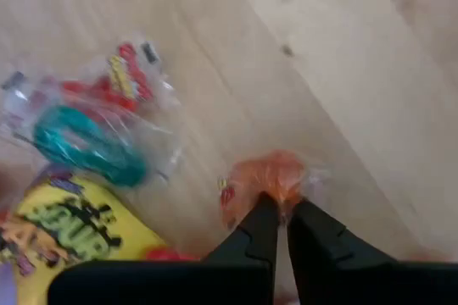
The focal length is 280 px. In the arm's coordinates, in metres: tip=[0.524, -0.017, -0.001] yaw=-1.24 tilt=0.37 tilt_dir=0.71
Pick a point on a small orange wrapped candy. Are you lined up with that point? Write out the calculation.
Small orange wrapped candy: pixel (267, 177)
Going straight down, the gripper lands at: (282, 199)
Offset right in the picture ≈ -0.005 m
Offset up in the picture ≈ 0.010 m
Picture right, in the arm's axes = (cos(yaw), sin(yaw)) = (cos(-1.24), sin(-1.24)) = (0.325, -0.946)
Picture up, in the arm's axes = (-sin(yaw), cos(yaw)) = (0.946, 0.325)
Move = offset right × picture right + offset up × picture up = -0.005 × (0.325, -0.946) + 0.010 × (0.946, 0.325) = (0.008, 0.008) m
New position = tip + move = (0.524, -0.017) + (0.008, 0.008) = (0.532, -0.009) m
Distance to move = √(0.008² + 0.008²) = 0.011 m
Lined up (within 0.02 m)? 0.011 < 0.02, so yes
